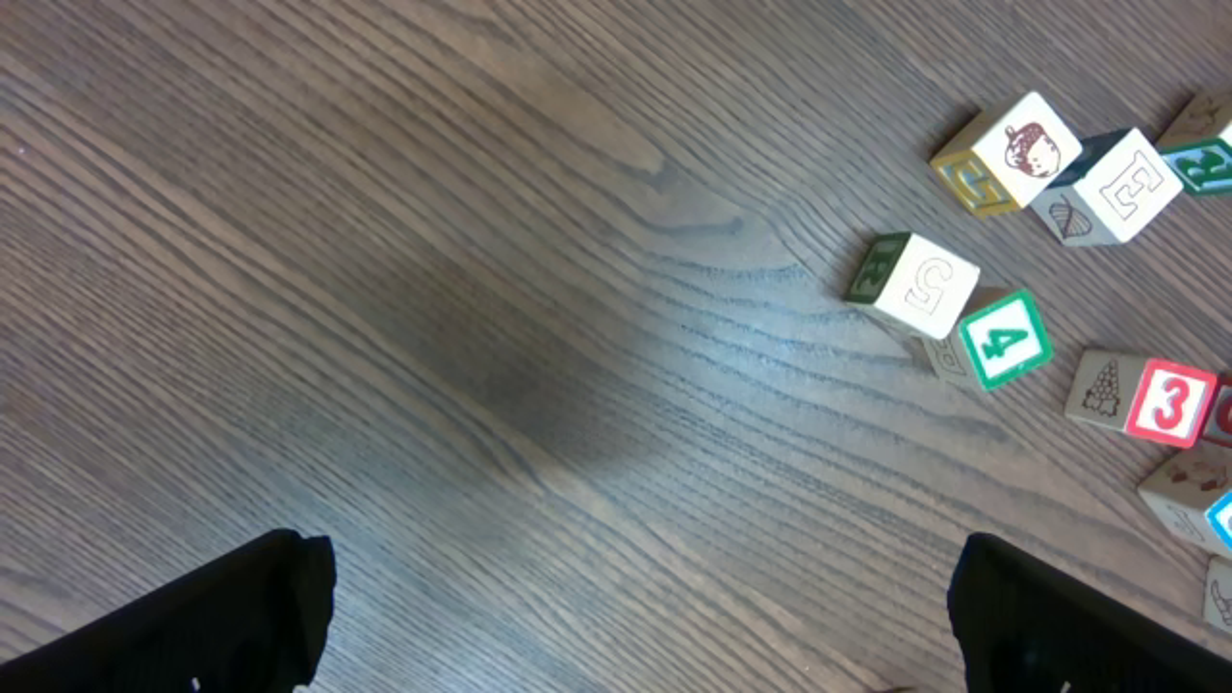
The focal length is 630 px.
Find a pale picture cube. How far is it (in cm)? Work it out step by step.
Position in the image: (913, 285)
Edge pixels: (865, 260), (962, 308)
Size in the image = sqrt((962 - 865)^2 + (308 - 260)^2) = 108 px
True size ≈ 3.9 cm
Depth = focal length * true size / size in the image = 630 * 3.9 / 108 = 22.8 cm
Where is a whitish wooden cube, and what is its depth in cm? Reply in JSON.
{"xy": [1015, 145], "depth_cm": 22.2}
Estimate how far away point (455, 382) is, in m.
0.250
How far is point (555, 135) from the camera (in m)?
0.243
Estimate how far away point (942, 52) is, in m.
0.248
